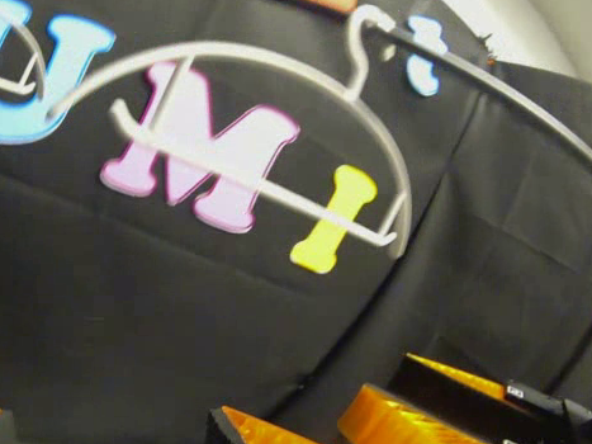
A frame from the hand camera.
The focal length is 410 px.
Input: Is the point at column 430, row 282 farther from the camera than the point at column 127, row 74?
Output: yes
Input: Which is further off, the point at column 420, row 174 or the point at column 42, row 236?
Output: Probably the point at column 420, row 174.
Input: Check: the point at column 290, row 310 nearer than 94 inches to camera?
Output: yes
Input: I'm trying to figure out how much farther back the point at column 422, row 312 is than the point at column 9, row 118. Any idea?
Output: Something like 23.8 inches.
Input: How far is the point at column 42, row 236 to the point at column 9, row 118?
Output: I get 10.7 inches.
